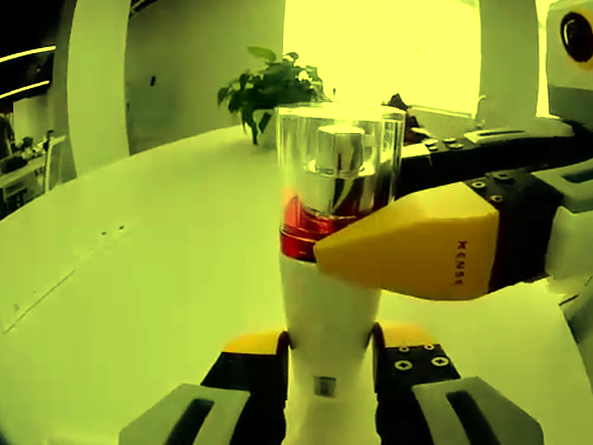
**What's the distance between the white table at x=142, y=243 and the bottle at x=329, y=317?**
318 millimeters

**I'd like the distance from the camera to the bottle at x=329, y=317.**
85 millimeters

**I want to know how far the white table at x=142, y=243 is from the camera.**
309 millimeters

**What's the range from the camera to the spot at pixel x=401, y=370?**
67 millimeters

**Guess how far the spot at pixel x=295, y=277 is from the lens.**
84 millimeters

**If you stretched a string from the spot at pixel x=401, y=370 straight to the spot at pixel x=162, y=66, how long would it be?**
3391 millimeters

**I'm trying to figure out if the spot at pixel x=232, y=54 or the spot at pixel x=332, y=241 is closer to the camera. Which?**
the spot at pixel x=332, y=241

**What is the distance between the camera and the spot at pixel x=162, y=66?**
2334 millimeters

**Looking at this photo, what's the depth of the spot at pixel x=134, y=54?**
2366 millimeters

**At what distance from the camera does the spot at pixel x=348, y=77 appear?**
1945 millimeters

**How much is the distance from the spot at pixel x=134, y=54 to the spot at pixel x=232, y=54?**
1706 millimeters

